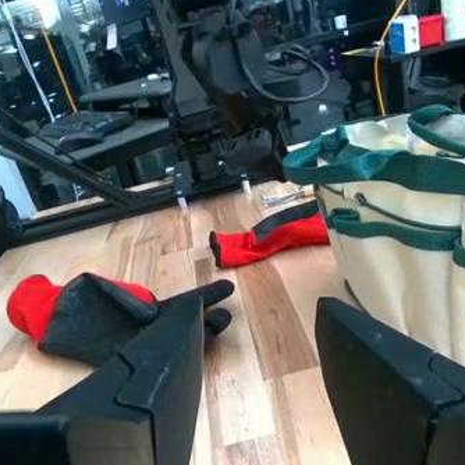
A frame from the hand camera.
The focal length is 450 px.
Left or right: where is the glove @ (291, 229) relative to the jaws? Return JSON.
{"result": "right"}
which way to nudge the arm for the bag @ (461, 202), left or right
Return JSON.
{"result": "right"}
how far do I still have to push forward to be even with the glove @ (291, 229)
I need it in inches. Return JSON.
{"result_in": 14.9}
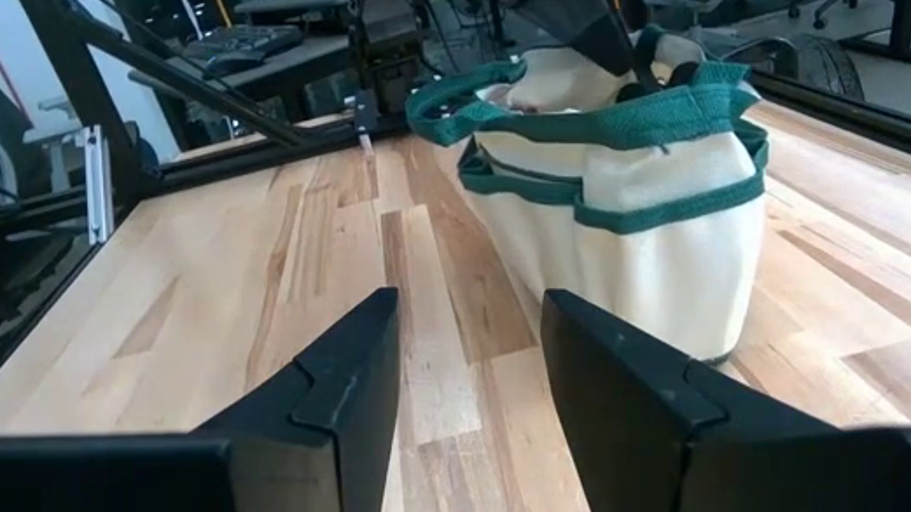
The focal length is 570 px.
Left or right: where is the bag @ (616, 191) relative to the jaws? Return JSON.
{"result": "right"}
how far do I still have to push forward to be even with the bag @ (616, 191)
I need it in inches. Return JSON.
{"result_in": 4.5}
